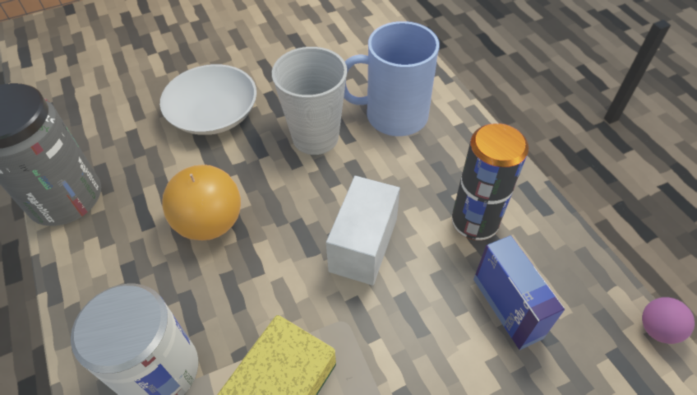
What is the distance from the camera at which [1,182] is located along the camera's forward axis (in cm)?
54.2

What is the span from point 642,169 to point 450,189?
147.1cm

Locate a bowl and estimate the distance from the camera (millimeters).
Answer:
[208,99], 719 millimeters

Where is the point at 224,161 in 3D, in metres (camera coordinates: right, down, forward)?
(-0.152, -0.044, 0.660)

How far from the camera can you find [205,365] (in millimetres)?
511

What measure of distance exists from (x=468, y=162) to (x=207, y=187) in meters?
0.260

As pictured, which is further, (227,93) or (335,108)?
(227,93)

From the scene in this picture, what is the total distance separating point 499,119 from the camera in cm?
195.8

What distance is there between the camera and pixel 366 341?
52.3 cm

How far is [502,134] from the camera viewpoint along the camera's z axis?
49.9cm

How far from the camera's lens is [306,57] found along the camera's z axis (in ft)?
2.049

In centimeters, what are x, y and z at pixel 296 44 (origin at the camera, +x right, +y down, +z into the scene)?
(-7.7, -22.4, 79.0)

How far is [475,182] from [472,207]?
0.039m

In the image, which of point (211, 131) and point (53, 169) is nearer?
point (53, 169)

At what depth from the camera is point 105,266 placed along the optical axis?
576 mm

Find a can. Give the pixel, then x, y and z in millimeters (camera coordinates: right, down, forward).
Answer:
(488,179), at (130, -16, 500)

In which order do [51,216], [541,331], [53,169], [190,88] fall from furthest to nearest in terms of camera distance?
[190,88] → [51,216] → [53,169] → [541,331]

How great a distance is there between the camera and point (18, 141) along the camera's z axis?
0.504 meters

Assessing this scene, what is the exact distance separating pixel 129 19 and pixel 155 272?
1.512ft
